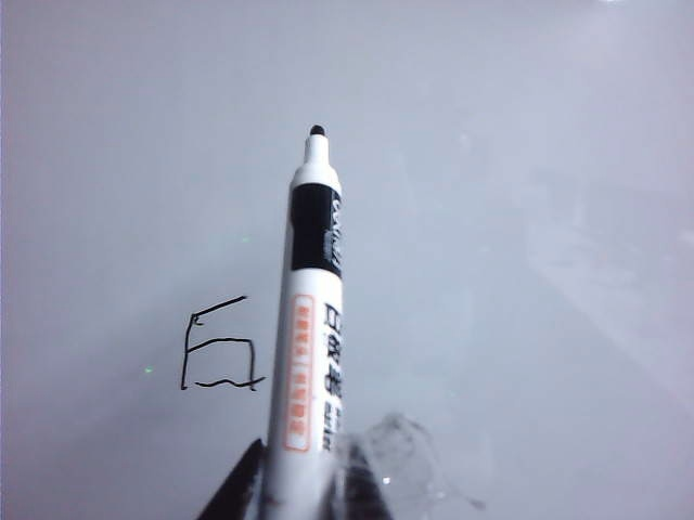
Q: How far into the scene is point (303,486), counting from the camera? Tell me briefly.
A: The camera is separated from point (303,486) by 8.2 centimeters.
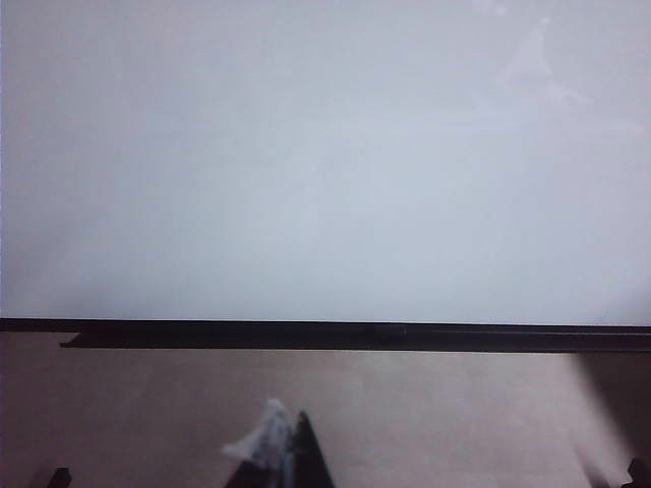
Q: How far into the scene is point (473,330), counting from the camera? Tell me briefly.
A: The camera is separated from point (473,330) by 47.9 centimeters.
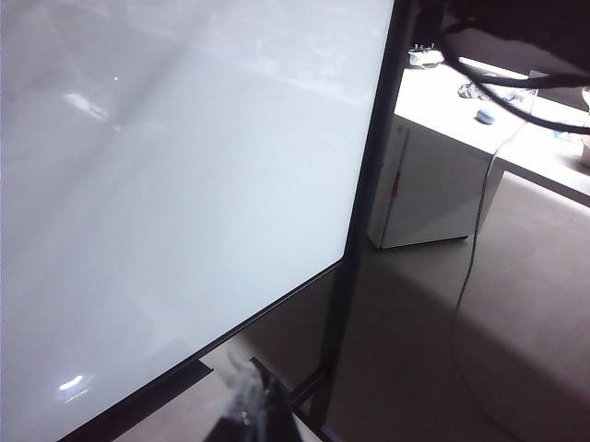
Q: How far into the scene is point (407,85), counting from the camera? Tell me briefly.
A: The camera is separated from point (407,85) by 145.9 centimeters.
